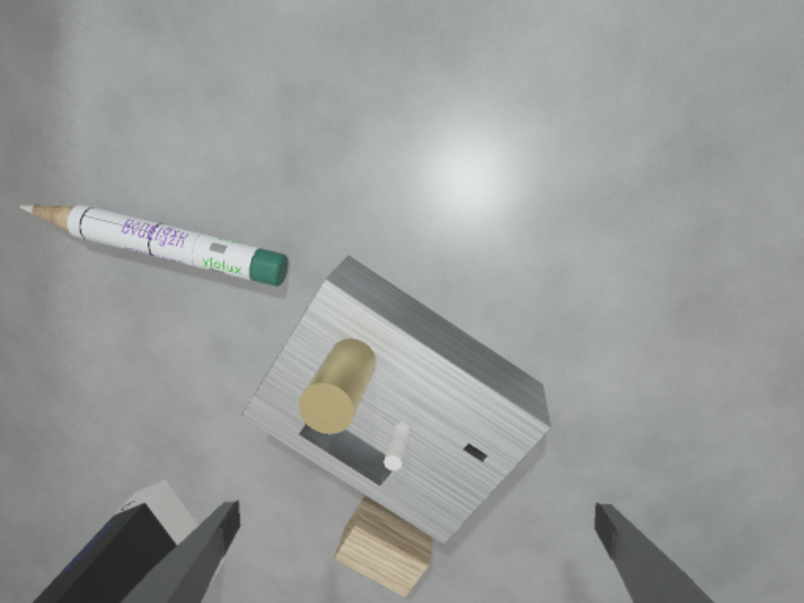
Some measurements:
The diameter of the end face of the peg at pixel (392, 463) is 0.7 cm.
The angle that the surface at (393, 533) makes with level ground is 90 degrees.
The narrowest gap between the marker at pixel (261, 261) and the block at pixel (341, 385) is 2.0 cm.
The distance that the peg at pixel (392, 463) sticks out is 2.5 cm.
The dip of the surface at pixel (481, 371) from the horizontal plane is 89 degrees.
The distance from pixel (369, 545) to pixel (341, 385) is 13.8 cm.
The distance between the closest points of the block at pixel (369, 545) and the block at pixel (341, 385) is 3.0 cm.
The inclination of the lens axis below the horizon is 69 degrees.
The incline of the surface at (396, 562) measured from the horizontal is 0 degrees.
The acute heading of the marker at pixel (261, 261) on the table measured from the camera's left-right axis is 12 degrees.
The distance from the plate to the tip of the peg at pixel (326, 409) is 4.2 cm.
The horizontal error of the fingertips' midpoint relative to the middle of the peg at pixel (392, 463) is 3.1 cm.
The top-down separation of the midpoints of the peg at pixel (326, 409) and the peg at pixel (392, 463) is 4.0 cm.
